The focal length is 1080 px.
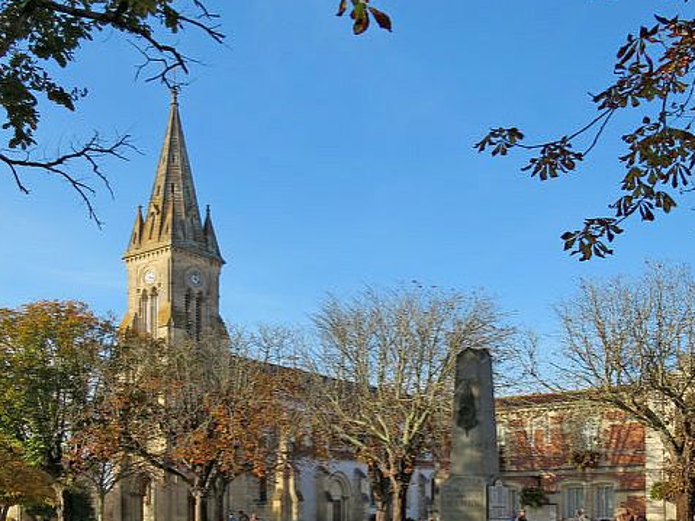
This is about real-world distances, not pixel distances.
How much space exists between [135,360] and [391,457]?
20503 mm

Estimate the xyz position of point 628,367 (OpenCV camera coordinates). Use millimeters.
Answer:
(11103, 4235, 42606)

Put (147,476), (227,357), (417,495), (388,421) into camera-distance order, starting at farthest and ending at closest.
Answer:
(417,495)
(147,476)
(227,357)
(388,421)

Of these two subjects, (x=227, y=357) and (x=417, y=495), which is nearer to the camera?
(x=227, y=357)

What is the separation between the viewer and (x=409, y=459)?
41390mm

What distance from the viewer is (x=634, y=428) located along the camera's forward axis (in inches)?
2278

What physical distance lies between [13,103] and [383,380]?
31.5 meters

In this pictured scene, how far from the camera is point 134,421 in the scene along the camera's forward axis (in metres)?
51.9

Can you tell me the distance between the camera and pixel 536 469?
60695mm

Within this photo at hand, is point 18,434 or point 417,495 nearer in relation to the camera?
point 18,434

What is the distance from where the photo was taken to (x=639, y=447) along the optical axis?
57503 millimetres

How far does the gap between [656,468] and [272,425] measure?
1947 centimetres

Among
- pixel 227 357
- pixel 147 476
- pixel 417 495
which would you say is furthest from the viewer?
pixel 417 495

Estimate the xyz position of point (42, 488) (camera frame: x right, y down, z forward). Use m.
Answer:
(-14.85, 11.10, 52.81)

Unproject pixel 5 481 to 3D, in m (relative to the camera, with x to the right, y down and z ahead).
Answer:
(-15.97, 10.29, 50.56)

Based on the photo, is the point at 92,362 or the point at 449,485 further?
the point at 92,362

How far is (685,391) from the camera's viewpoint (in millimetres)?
41571

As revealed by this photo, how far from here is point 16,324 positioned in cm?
5686

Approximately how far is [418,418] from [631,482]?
66.8 ft

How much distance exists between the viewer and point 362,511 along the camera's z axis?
71245 millimetres

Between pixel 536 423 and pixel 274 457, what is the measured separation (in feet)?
49.3

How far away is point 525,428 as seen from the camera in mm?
58555

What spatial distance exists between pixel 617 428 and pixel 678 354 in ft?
57.0
